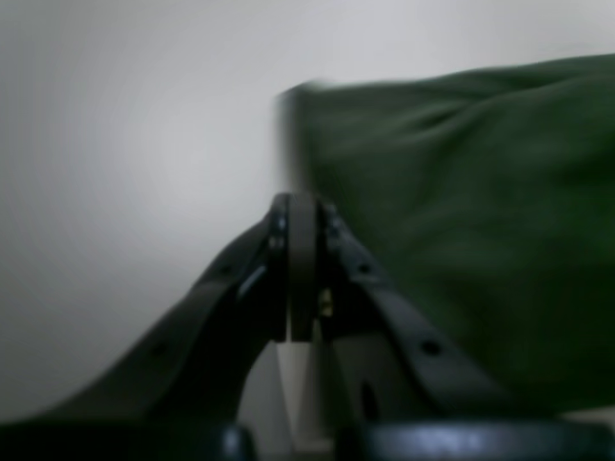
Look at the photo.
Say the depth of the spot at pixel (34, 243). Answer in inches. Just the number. 6.6
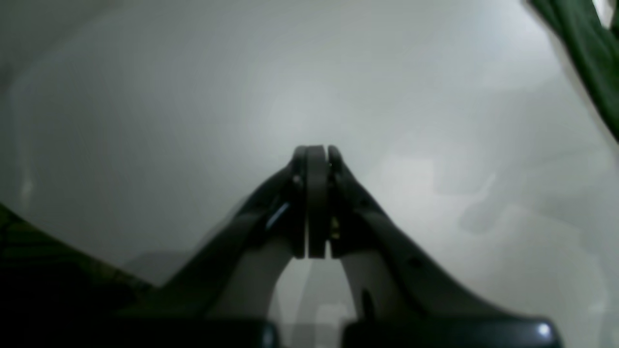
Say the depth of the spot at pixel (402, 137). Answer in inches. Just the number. 7.5
